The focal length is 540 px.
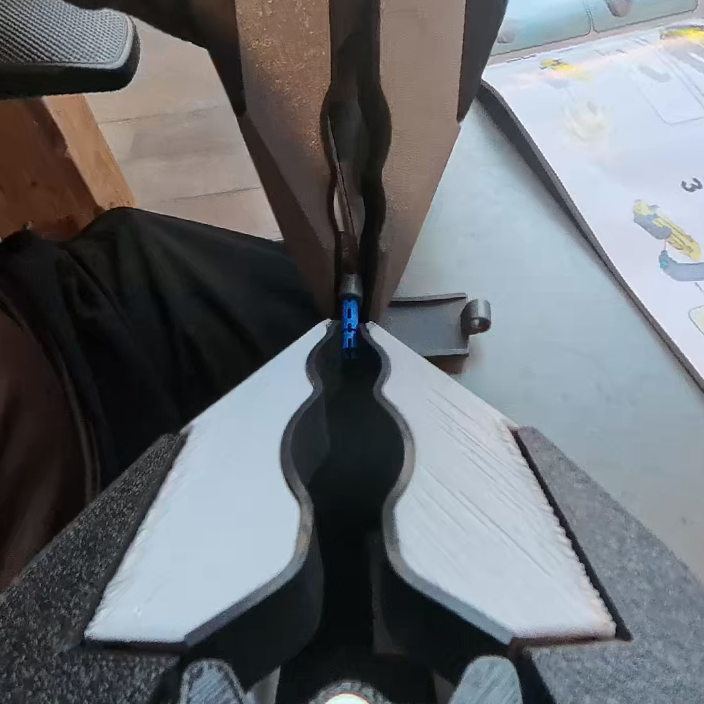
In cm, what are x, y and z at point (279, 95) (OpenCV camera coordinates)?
(-1.9, -6.8, 14.8)

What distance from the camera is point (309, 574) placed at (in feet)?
0.23

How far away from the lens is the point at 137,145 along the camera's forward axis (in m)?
1.33

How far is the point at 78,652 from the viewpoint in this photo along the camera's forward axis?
0.06 m

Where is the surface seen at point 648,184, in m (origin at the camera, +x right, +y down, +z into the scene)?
(0.110, -0.061, 0.203)

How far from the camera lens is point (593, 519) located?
7.8 cm

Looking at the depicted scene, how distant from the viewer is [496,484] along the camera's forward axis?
84 mm

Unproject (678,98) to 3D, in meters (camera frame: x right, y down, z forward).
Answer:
(0.131, -0.100, 0.222)

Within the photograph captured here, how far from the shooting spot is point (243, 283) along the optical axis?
33.4 centimetres

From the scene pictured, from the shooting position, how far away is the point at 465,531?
0.249 ft

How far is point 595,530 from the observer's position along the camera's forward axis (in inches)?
3.00

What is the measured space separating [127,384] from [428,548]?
24.2 centimetres

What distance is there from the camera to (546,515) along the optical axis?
0.08m
